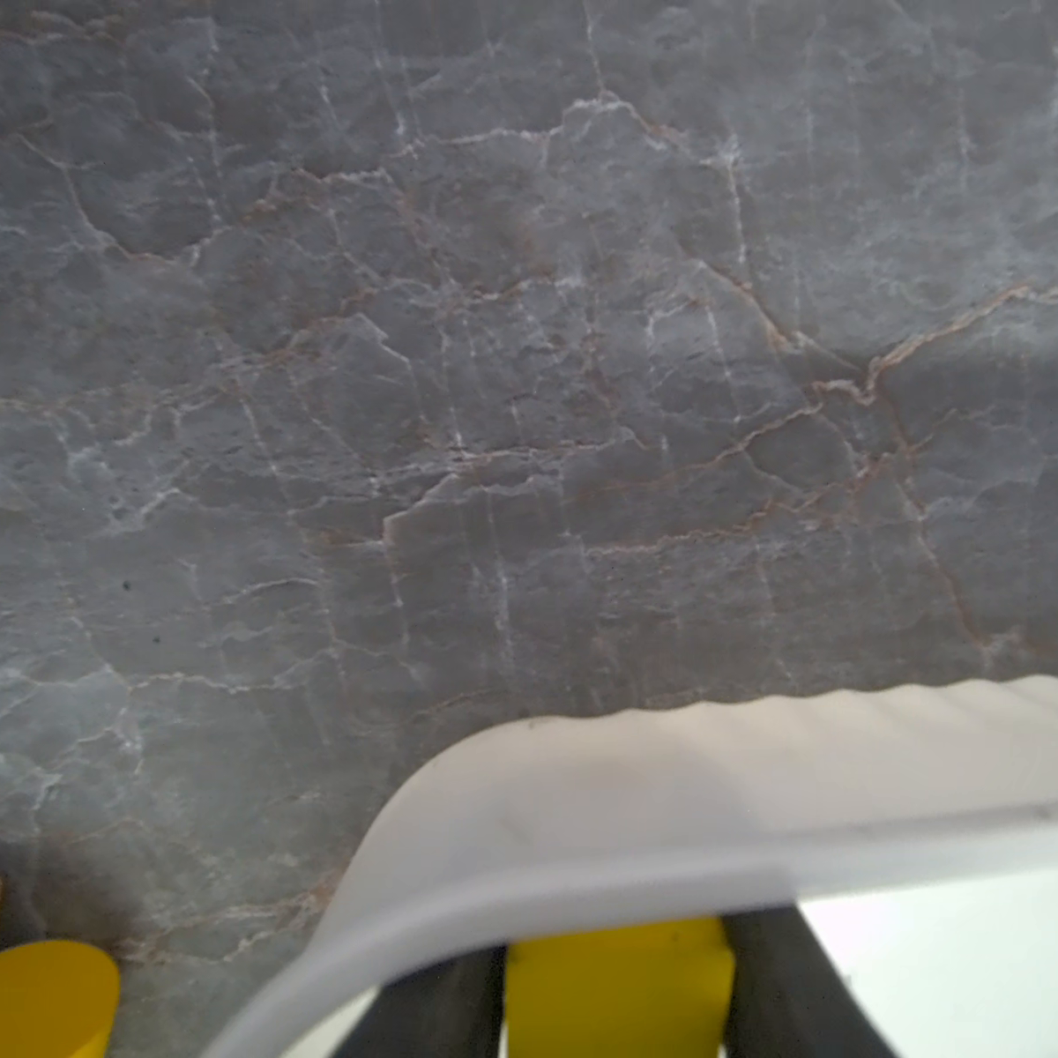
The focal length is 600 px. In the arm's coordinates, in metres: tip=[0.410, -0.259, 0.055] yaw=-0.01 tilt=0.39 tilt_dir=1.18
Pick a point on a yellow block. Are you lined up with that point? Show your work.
Yellow block: pixel (34, 1004)
Where the gripper would land: (597, 857)
Error right in the picture ≈ -0.104 m
Error up in the picture ≈ -0.035 m
Picture right, in the arm's axes = (cos(yaw), sin(yaw)) = (cos(-0.01), sin(-0.01)) = (1.000, -0.010)
Picture up, in the arm's axes = (-sin(yaw), cos(yaw)) = (0.010, 1.000)
Move = error right × picture right + error up × picture up = -0.104 × (1.000, -0.010) + (-0.035) × (0.010, 1.000) = (-0.104, -0.034) m
Goal = tip + move = (0.410, -0.259) + (-0.104, -0.034) = (0.306, -0.293) m
Distance to move = √((-0.104)² + (-0.034)²) = 0.109 m
Lined up (within 0.02 m)? 0.109 ≥ 0.02, so no
